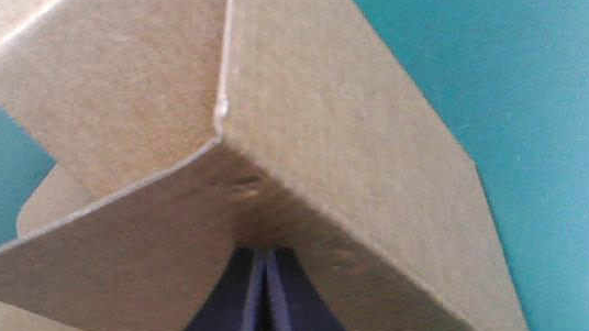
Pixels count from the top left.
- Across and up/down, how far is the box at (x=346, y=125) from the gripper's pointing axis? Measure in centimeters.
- It's 2.2cm right and 2.8cm up in the gripper's frame.
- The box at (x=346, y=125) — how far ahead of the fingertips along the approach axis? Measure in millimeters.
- Roughly 30mm.
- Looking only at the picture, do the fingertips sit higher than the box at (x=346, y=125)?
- No.
